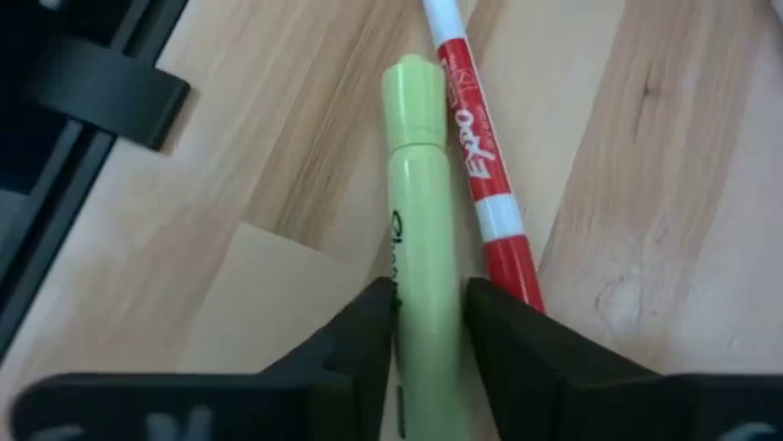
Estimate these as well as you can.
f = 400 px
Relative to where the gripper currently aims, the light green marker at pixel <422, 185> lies 4 millimetres left and 31 millimetres up.
